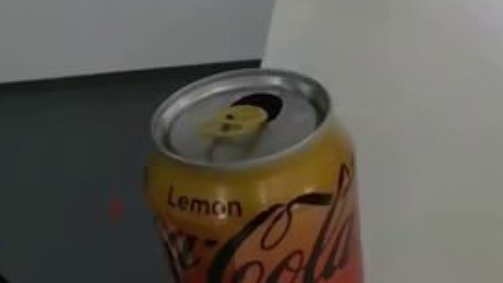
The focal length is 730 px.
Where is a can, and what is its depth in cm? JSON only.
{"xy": [254, 206], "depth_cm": 21.1}
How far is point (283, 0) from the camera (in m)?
0.596
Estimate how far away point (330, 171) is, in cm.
21.5
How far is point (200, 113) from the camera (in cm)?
23.4
